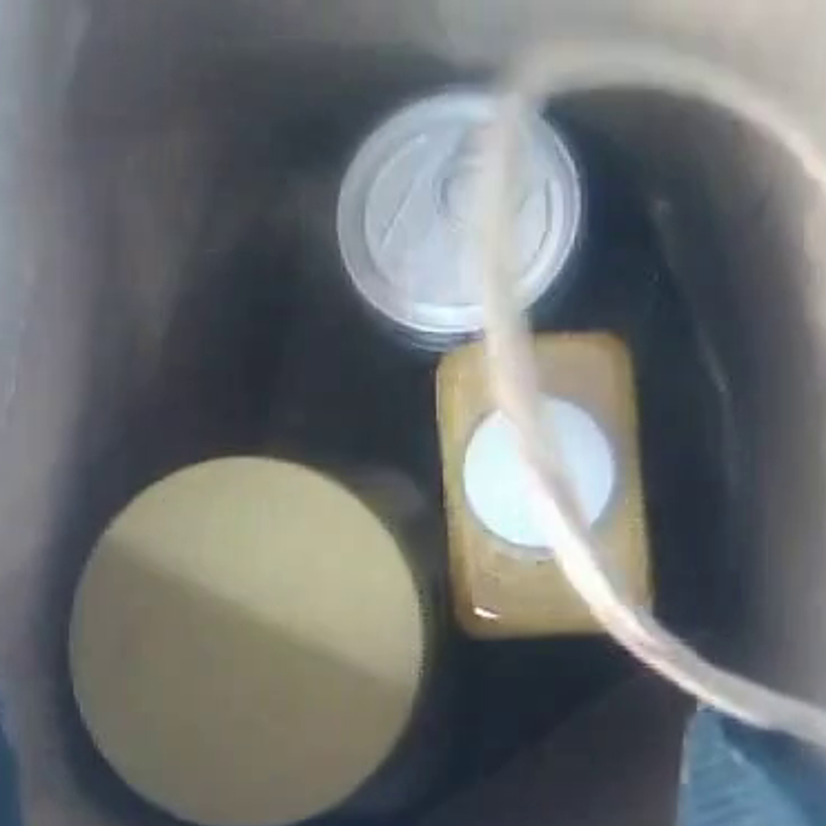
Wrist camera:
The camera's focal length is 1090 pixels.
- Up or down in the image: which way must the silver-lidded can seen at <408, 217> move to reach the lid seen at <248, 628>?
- down
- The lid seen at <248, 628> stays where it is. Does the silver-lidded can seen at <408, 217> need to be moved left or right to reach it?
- left
